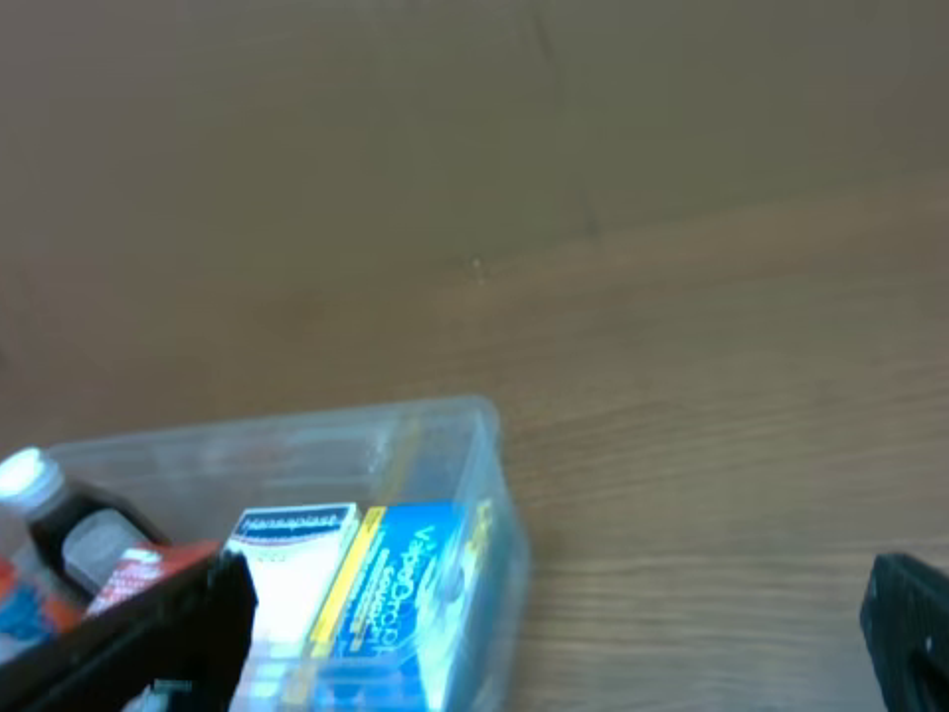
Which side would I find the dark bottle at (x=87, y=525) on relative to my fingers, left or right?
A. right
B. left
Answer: B. left
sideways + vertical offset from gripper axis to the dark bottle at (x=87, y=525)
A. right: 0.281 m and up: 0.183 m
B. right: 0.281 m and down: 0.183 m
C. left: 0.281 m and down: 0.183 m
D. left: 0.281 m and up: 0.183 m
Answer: C. left: 0.281 m and down: 0.183 m
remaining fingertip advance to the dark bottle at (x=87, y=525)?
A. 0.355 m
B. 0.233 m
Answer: B. 0.233 m
